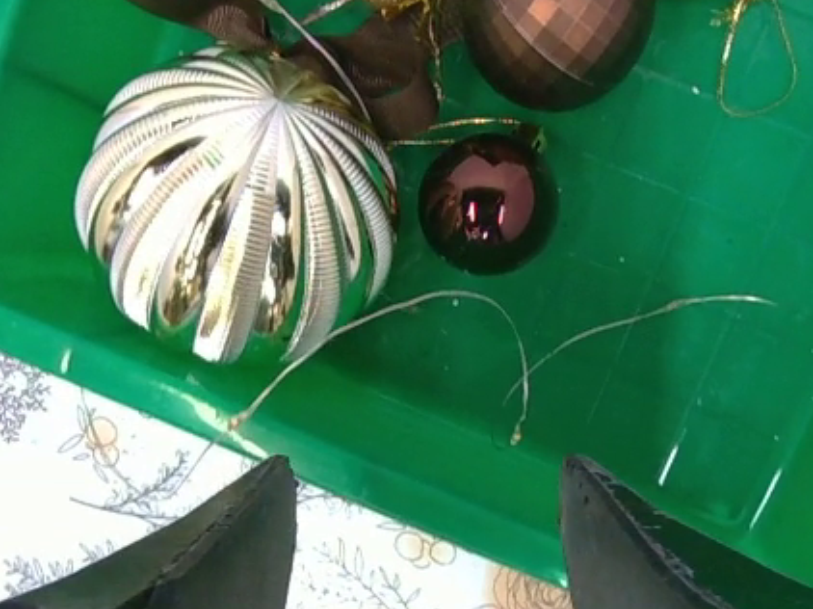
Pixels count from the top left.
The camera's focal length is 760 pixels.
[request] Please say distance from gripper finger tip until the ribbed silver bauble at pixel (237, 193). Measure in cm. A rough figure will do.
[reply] approximately 7 cm
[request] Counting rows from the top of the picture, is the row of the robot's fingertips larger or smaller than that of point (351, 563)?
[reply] smaller
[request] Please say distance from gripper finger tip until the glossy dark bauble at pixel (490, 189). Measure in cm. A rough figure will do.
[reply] approximately 8 cm
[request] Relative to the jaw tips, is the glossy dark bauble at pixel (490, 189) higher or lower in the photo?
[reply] higher
